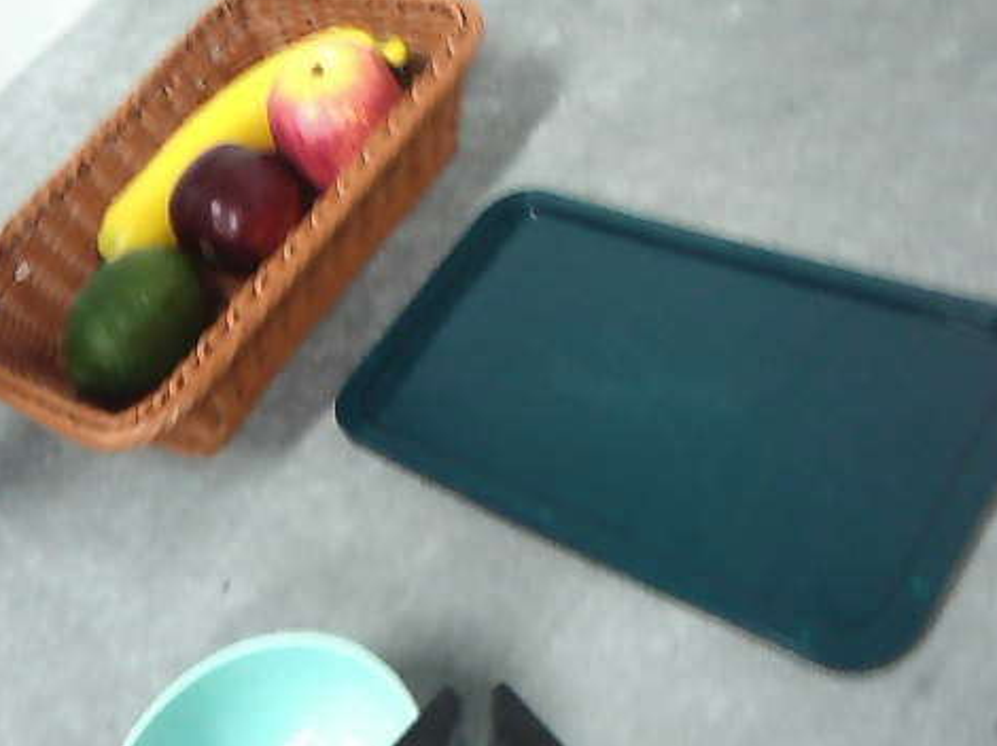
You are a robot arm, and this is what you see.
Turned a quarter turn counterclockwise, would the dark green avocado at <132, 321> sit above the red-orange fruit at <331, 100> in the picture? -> No.
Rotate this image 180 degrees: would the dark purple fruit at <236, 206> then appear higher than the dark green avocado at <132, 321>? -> No.
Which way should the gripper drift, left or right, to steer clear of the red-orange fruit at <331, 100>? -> Right.
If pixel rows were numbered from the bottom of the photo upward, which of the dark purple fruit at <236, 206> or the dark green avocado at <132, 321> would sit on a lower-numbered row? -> The dark green avocado.
